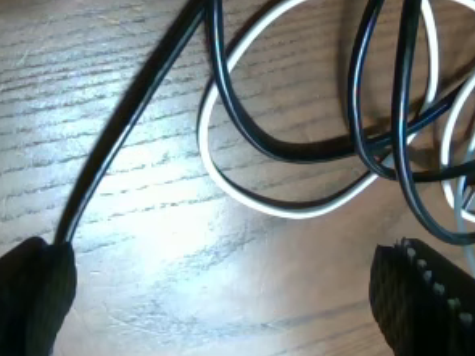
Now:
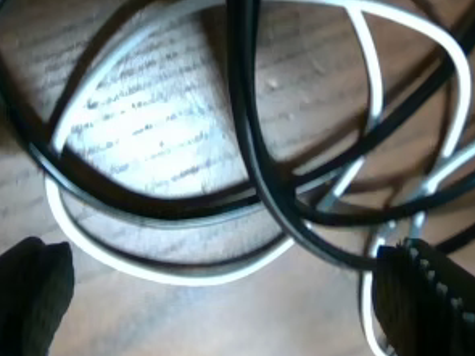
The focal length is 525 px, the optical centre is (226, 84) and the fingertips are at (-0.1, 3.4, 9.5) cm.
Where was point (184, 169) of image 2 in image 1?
[298, 123]
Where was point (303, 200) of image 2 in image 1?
[377, 158]
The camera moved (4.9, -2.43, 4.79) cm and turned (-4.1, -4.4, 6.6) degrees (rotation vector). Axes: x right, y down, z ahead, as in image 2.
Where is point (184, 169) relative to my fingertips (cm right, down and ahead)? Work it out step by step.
In image 1: (298, 123)
Lens distortion: small
Corrected for the turn = (298, 123) rotated by (4.1, 4.4, -6.6) degrees = (341, 75)
Shift in x = 341 − 184 = 157 px
Pixels from centre = 341 − 226 = 115 px
Depth = (focal length × move right − pixels from centre × move ahead) / shift = (525 × 4.9 − 115 × 4.79) / 157 = (2572.5 − 550.85) / 157 = 2021.65 / 157 = 12.9 cm
Right of the camera = (x − centre x) × depth / focal length = (184 − 226) × 12.9 / 525 = -1.0 cm
Down from the camera = (y − centre y) × depth / focal length = (169 − 84) × 12.9 / 525 = 2.1 cm
Offset = (right, down, depth) − fingertips = (-1.0, 2.1, 12.9) − (-0.1, 3.4, 9.5) = (-0.9, -1.3, 3.4) cm
Would the fingertips close on that exact spot? no
